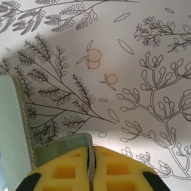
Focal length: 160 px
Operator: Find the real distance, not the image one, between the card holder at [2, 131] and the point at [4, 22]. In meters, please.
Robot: Approximately 0.08 m.
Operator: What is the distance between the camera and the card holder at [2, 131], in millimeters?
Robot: Approximately 106 mm.
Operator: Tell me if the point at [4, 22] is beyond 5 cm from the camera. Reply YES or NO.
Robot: YES.
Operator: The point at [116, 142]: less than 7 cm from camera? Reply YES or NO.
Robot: NO.
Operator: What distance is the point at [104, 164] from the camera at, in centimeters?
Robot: Approximately 7 cm.
